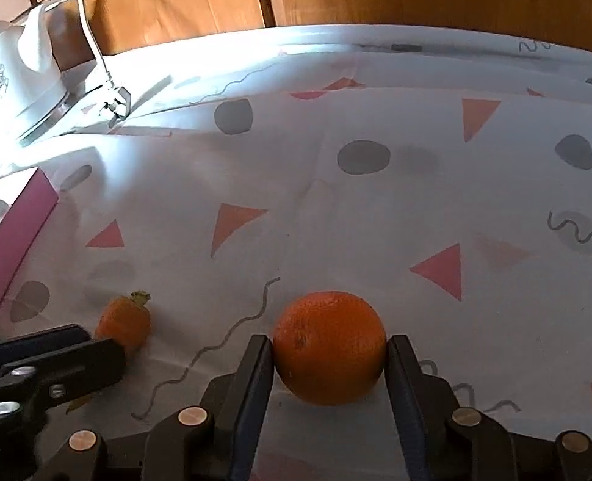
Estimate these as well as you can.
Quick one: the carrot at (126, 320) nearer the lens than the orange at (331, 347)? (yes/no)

No.

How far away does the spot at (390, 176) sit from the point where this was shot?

19.8 centimetres.

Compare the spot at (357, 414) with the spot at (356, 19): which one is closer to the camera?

The spot at (357, 414).

